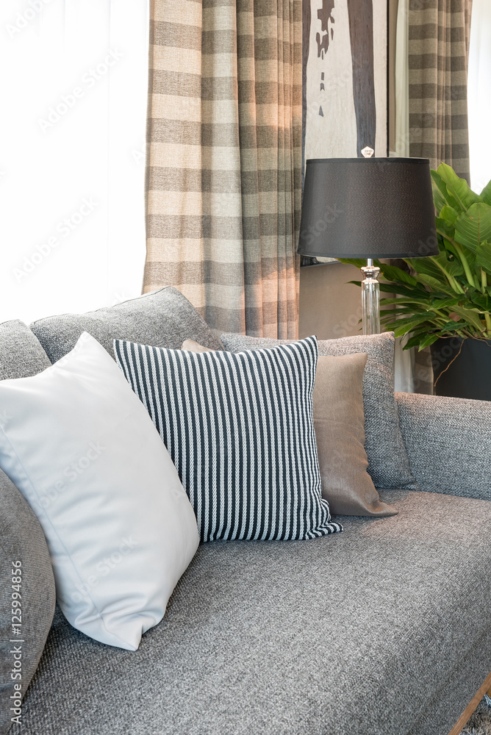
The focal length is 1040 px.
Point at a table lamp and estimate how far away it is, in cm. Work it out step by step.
Position in the image: (368, 216)
Edges: (355, 159), (378, 331)
Size in pixels = sqrt((378 - 355)^2 + (331 - 159)^2) = 174 px
Actual size: about 49.9 cm
Depth = focal length * actual size / size in pixels = 1040 * 49.9 / 174 = 298.3 cm
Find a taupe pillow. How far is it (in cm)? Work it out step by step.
Position in the image: (339, 435)
Edges: (319, 357), (369, 514)
Size in pixels = sqrt((369 - 319)^2 + (514 - 357)^2) = 165 px
Actual size: about 38.4 cm
Depth = focal length * actual size / size in pixels = 1040 * 38.4 / 165 = 242.0 cm
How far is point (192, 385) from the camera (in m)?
2.238
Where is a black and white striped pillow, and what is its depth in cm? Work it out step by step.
Position in the image: (238, 436)
Edges: (123, 341), (313, 537)
Size in pixels = sqrt((313 - 123)^2 + (537 - 341)^2) = 273 px
Actual size: about 58.5 cm
Depth = focal length * actual size / size in pixels = 1040 * 58.5 / 273 = 222.9 cm
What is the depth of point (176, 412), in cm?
221.6
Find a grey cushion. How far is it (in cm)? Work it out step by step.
Position in the image: (373, 401)
Edges: (228, 334), (417, 488)
Size in pixels = sqrt((417 - 228)^2 + (488 - 334)^2) = 244 px
Actual size: about 61.0 cm
Depth = focal length * actual size / size in pixels = 1040 * 61.0 / 244 = 260.0 cm
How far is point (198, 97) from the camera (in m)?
3.022
